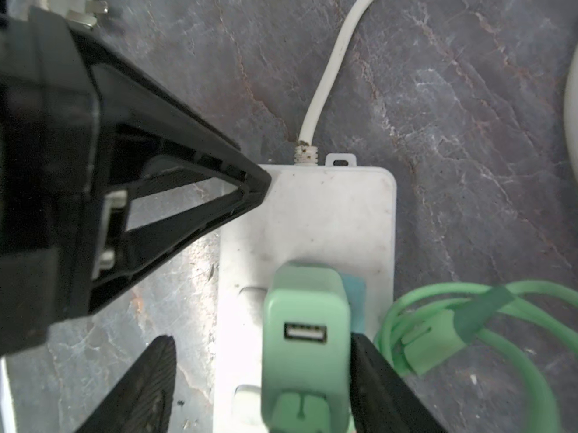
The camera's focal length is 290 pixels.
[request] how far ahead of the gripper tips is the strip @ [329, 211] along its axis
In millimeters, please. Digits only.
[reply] 49
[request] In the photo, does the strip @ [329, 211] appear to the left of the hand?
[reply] Nope
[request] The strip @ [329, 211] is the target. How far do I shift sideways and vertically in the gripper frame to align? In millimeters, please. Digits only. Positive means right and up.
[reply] [31, 22]
